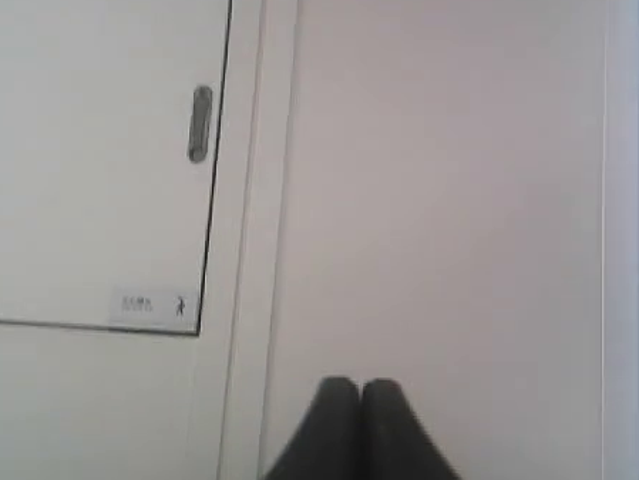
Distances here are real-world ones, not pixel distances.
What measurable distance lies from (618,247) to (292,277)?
55.9 cm

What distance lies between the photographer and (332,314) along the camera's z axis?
1162 millimetres

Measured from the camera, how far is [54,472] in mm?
1124

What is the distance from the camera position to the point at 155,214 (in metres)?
1.19

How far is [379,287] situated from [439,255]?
0.378 feet

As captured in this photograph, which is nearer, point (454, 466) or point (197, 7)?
point (454, 466)

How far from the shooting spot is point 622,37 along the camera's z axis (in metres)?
1.24

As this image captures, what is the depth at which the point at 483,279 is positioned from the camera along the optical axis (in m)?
1.17

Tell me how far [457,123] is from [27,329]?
0.79 metres

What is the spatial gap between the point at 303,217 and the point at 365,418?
1.09 m

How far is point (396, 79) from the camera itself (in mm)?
1219

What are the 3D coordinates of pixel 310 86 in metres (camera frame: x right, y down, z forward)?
(-0.014, -0.265, 1.214)

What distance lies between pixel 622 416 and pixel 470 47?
678mm

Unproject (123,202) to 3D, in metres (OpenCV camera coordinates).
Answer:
(-0.326, -0.061, 1.189)

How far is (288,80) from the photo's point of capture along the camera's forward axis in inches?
47.76

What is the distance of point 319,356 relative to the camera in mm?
1152

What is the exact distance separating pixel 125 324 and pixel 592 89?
0.90 metres

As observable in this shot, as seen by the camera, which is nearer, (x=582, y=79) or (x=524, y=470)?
(x=524, y=470)

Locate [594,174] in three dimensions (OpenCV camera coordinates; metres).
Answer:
(0.478, -0.114, 1.204)

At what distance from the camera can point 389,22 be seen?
123.1 centimetres
